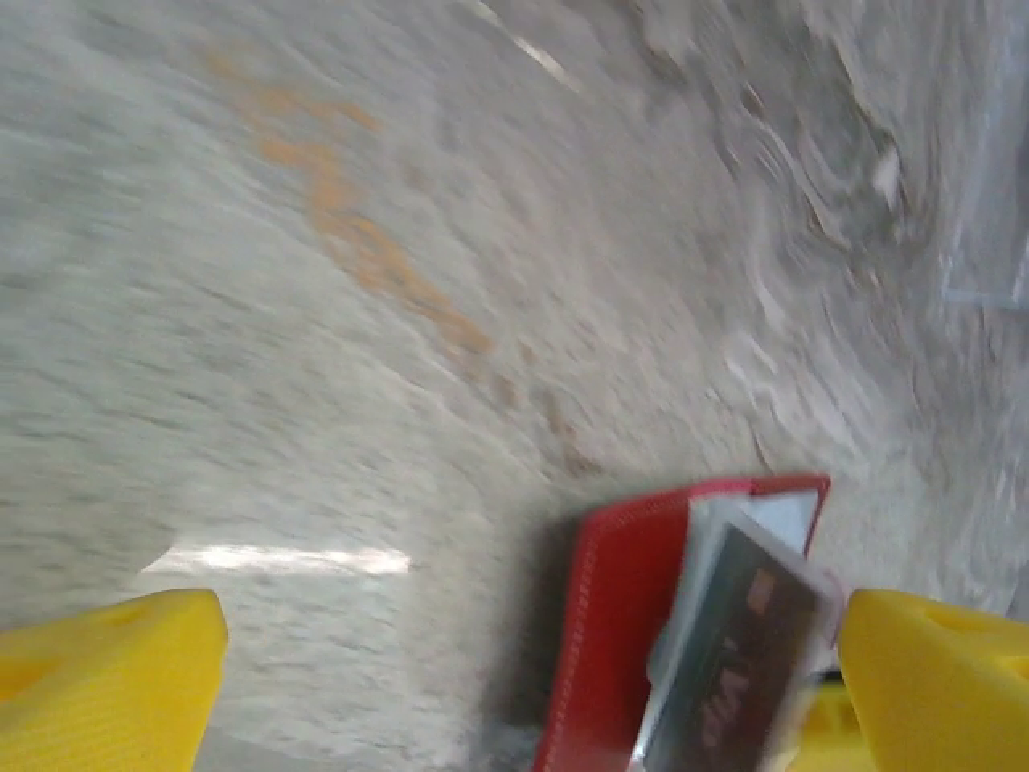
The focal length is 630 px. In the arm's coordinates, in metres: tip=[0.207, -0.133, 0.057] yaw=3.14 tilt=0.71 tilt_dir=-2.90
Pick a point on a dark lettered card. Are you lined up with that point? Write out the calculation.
Dark lettered card: at (743, 636)
Going straight down, the gripper lands at: (380, 507)
Error right in the picture ≈ 0.092 m
Error up in the picture ≈ -0.058 m
Picture right, in the arm's axes = (cos(yaw), sin(yaw)) = (cos(3.14), sin(3.14)) = (-1.000, 0.002)
Picture up, in the arm's axes = (-sin(yaw), cos(yaw)) = (-0.002, -1.000)
Move = error right * picture right + error up * picture up = 0.092 * (-1.000, 0.002) + (-0.058) * (-0.002, -1.000) = (-0.092, 0.058) m
Goal = tip + move = (0.207, -0.133) + (-0.092, 0.058) = (0.115, -0.075) m
Length of the move = sqrt((-0.092)^2 + 0.058^2) = 0.109 m
Lined up (within 0.02 m)? 0.109 >= 0.02, so no
